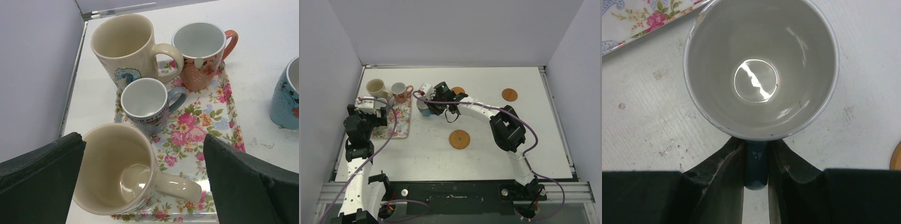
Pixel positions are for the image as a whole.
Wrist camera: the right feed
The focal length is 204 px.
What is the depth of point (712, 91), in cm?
12.2
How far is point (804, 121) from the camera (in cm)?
10.9
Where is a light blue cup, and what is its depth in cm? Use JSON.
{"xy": [760, 70], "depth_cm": 15.4}
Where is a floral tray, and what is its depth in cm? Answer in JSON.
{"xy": [610, 23], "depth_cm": 19.2}
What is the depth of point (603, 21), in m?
0.192
